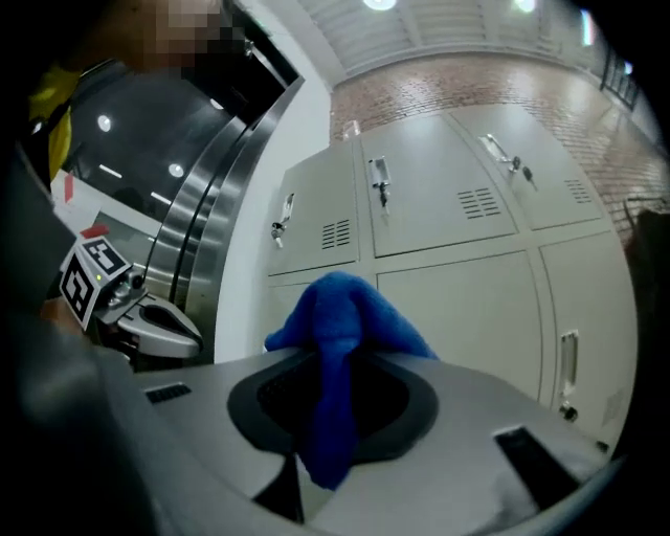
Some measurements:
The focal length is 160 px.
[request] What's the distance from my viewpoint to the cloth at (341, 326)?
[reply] I'd say 9.2 centimetres.
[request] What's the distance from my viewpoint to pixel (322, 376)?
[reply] I'd say 8.8 centimetres.
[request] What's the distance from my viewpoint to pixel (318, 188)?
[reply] I'd say 42.3 centimetres.
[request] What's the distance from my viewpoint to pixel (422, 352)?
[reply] I'd say 8.3 centimetres.
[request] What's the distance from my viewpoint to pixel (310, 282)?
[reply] I'd say 33.5 centimetres.
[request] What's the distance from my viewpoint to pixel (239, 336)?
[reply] I'd say 36.7 centimetres.
